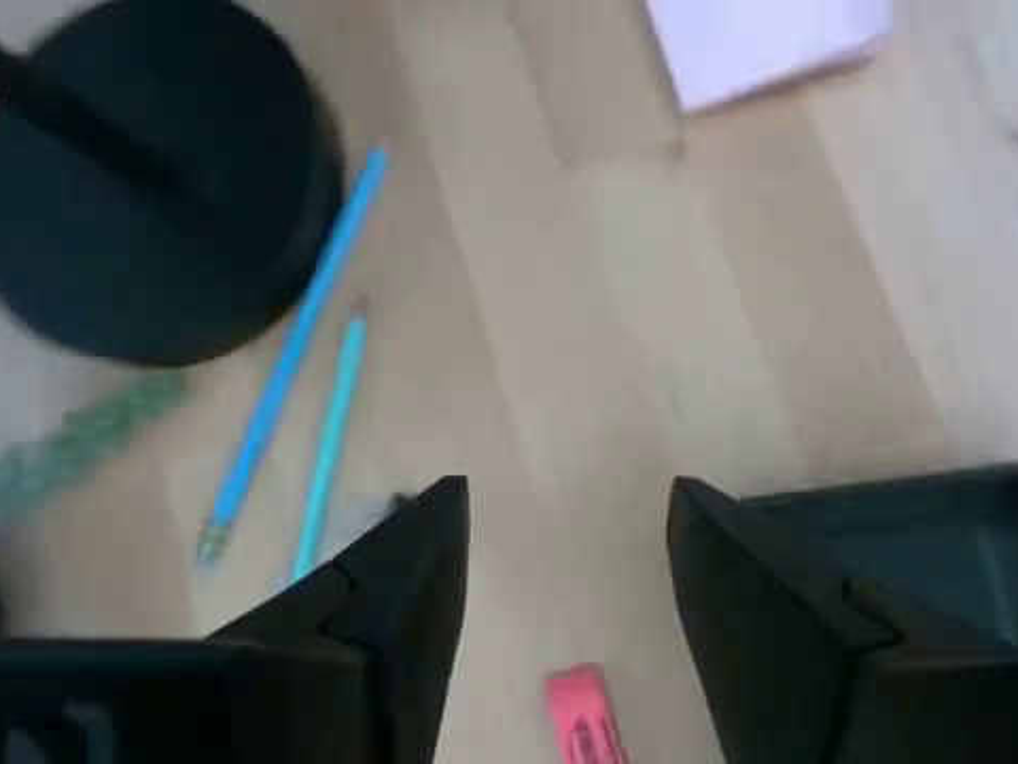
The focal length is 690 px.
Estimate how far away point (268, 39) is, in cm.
26.4
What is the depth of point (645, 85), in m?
0.268
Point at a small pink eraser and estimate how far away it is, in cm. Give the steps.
Location: (582, 712)
Edge pixels: (555, 726), (612, 711)
Size in pixels = √((612 - 555)² + (726 - 711)²) = 59 px
Actual size ≈ 2.1 cm
Distance = focal length × actual size / size in pixels = 690 × 2.1 / 59 = 24.6 cm
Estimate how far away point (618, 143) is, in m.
0.266
